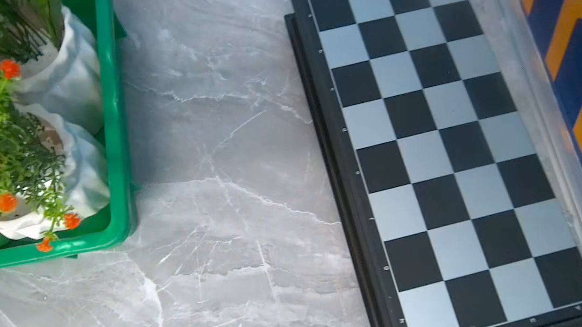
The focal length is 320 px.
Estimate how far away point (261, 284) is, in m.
0.272
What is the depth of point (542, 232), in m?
0.241
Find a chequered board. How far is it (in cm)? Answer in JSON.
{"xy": [475, 238], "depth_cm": 24.0}
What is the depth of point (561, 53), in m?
0.351
